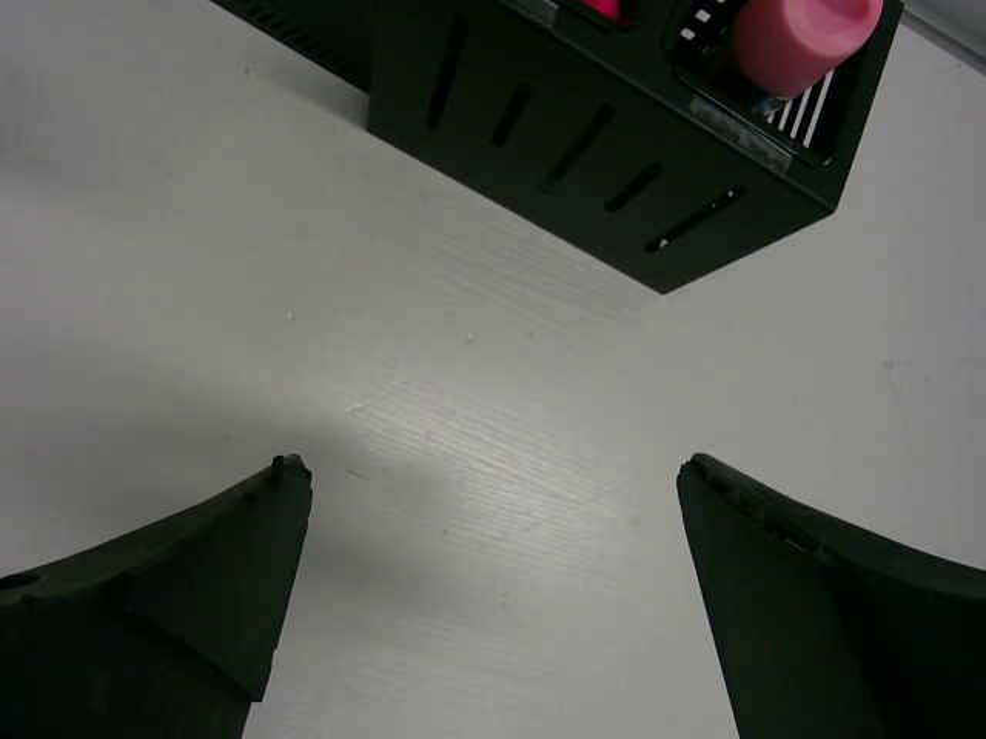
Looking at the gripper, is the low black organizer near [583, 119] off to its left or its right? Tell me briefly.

right

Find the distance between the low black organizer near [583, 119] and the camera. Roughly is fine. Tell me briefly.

The low black organizer near [583, 119] sits about 234 mm away.

